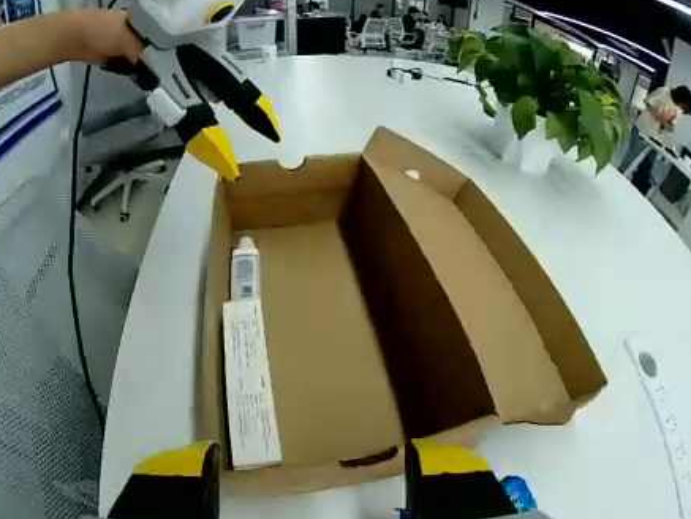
Input: Depth of point (230, 374) from the viewer, in centimeters? Number only.
Output: 18.3
Input: what is distance of the box at (310, 353) to the camera
Use centimeters. Number only.
Output: 26.6
Input: Is point (402, 364) in front of point (456, 333), as seen from the camera? (yes/no)
Output: No
Input: How far into the scene is point (157, 151), counting from the camera, in centimeters? Number only.
Output: 201.0
Input: Please verify whether the lens is less than 80 cm from point (132, 208). (yes/no)
Output: No
